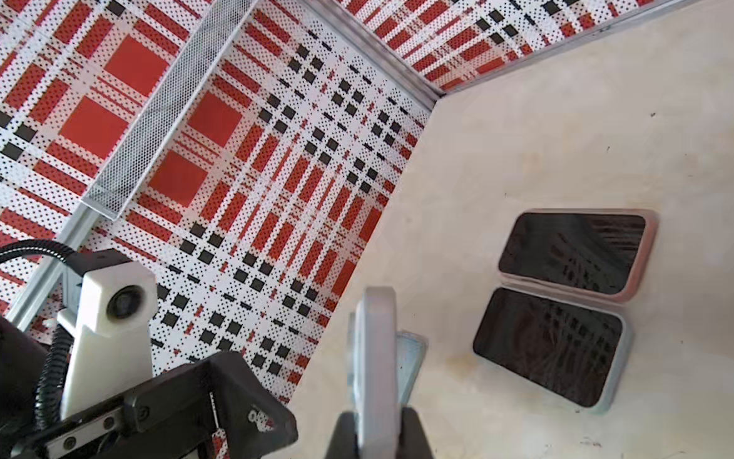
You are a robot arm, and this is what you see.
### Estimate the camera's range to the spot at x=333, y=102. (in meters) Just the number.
0.82

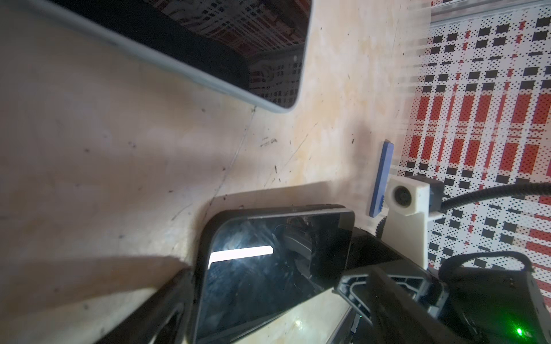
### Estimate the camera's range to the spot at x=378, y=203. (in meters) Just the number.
0.40

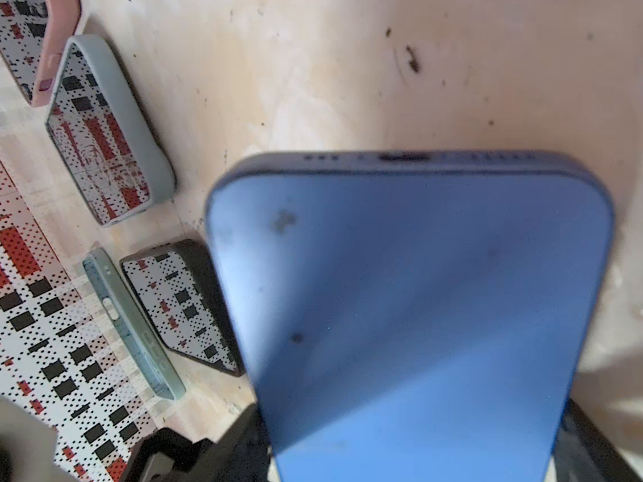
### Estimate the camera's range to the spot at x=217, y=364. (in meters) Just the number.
0.24

